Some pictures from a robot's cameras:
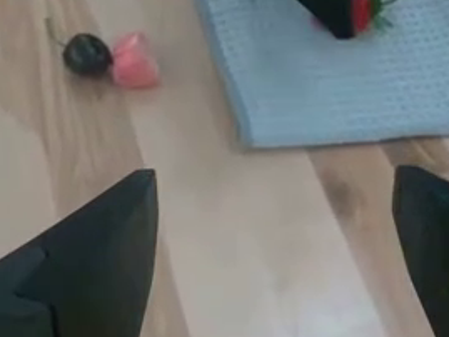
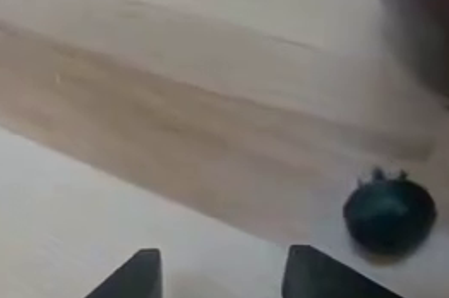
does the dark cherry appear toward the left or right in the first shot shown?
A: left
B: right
A
